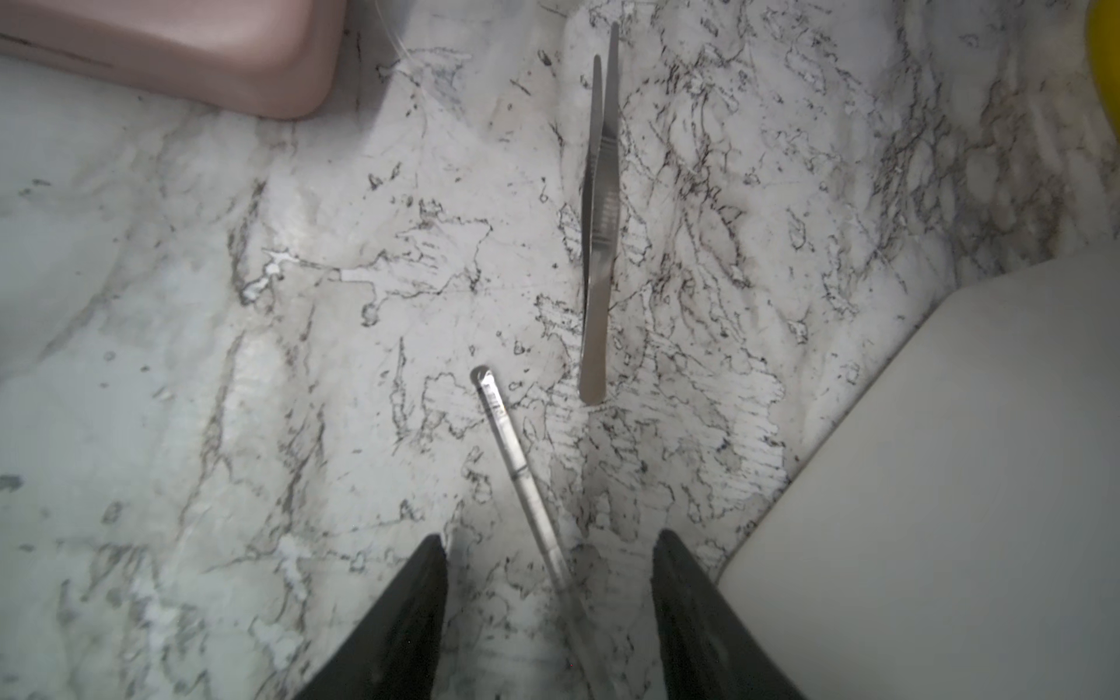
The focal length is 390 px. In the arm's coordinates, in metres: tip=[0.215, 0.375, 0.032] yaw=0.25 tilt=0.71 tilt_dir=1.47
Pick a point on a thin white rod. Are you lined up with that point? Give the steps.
Thin white rod: pixel (521, 479)
Spot straight below the gripper: (519, 535)
Error right in the image ≈ 0.000 m
Error up in the image ≈ 0.016 m
Image right, in the arm's axes = (cos(yaw), sin(yaw)) = (cos(0.25), sin(0.25)) = (0.969, 0.247)
Image up, in the arm's axes = (-sin(yaw), cos(yaw)) = (-0.247, 0.969)
Move = error right × image right + error up × image up = 0.000 × (0.969, 0.247) + 0.016 × (-0.247, 0.969) = (-0.004, 0.016) m
Target = tip + move = (0.215, 0.375) + (-0.004, 0.016) = (0.211, 0.391) m
Distance to move = √((-0.004)² + 0.016²) = 0.016 m
Lined up (within 0.02 m)? 0.016 < 0.02, so yes
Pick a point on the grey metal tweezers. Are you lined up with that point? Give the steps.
Grey metal tweezers: pixel (597, 242)
Spot straight below the gripper: (519, 535)
Error right in the image ≈ 0.025 m
Error up in the image ≈ 0.086 m
Image right, in the arm's axes = (cos(yaw), sin(yaw)) = (cos(0.25), sin(0.25)) = (0.969, 0.247)
Image up, in the arm's axes = (-sin(yaw), cos(yaw)) = (-0.247, 0.969)
Move = error right × image right + error up × image up = 0.025 × (0.969, 0.247) + 0.086 × (-0.247, 0.969) = (0.003, 0.090) m
Target = tip + move = (0.215, 0.375) + (0.003, 0.090) = (0.218, 0.465) m
Distance to move = √(0.003² + 0.090²) = 0.090 m
Lined up (within 0.02 m)? 0.090 ≥ 0.02, so no
